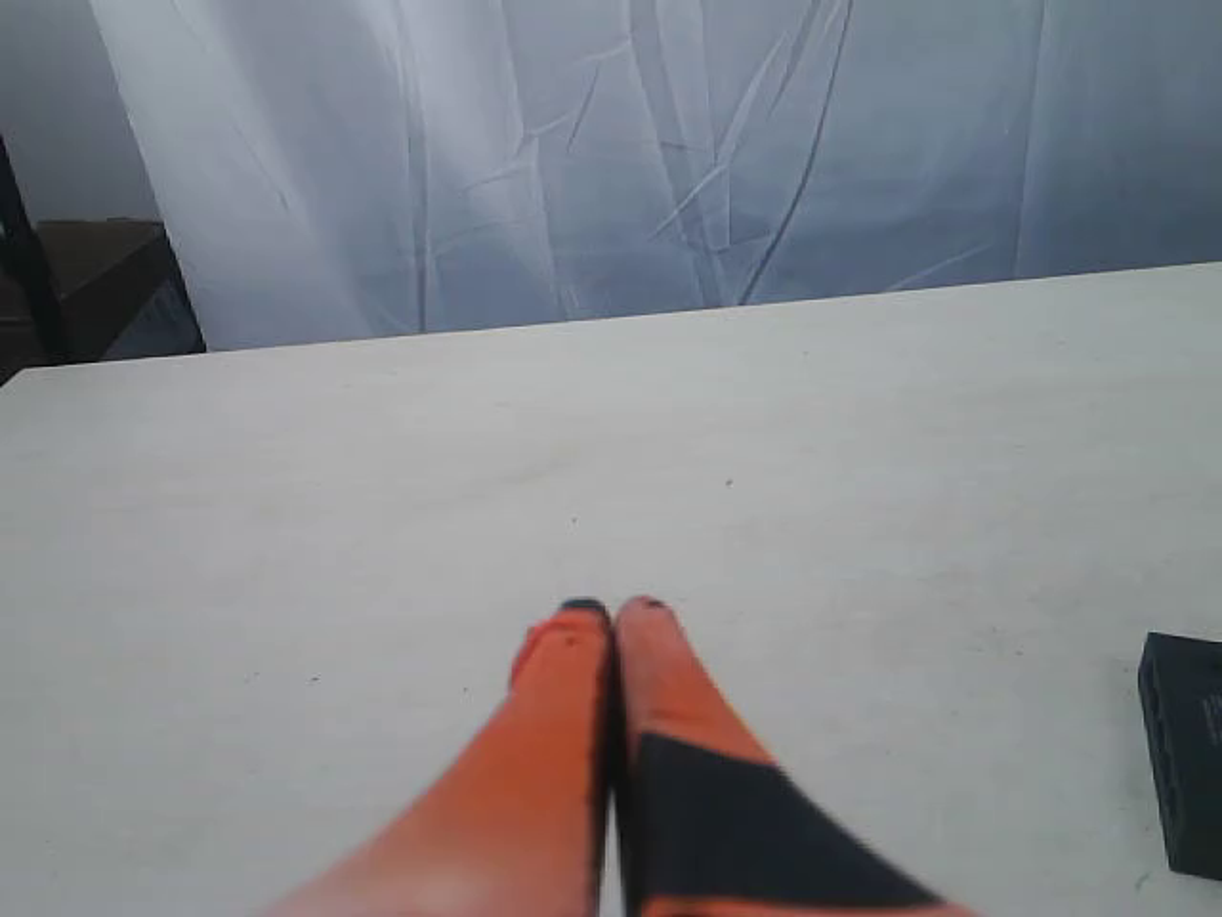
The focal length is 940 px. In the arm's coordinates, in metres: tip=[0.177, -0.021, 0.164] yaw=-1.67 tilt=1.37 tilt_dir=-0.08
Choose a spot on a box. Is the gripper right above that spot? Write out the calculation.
Box: at (1188, 751)
Going straight down, the gripper lands: below the picture
Error right in the picture ≈ 0.171 m
Error up in the picture ≈ 0.115 m
Picture right, in the arm's axes = (cos(yaw), sin(yaw)) = (cos(-1.67), sin(-1.67)) = (-0.099, -0.995)
Picture up, in the arm's axes = (-sin(yaw), cos(yaw)) = (0.995, -0.099)
Move = error right * picture right + error up * picture up = 0.171 * (-0.099, -0.995) + 0.115 * (0.995, -0.099) = (0.097, -0.182) m
Goal = tip + move = (0.177, -0.021) + (0.097, -0.182) = (0.274, -0.203) m
Length of the move = sqrt(0.097^2 + (-0.182)^2) = 0.206 m
Lined up (within 0.02 m)? 0.206 >= 0.02, so no
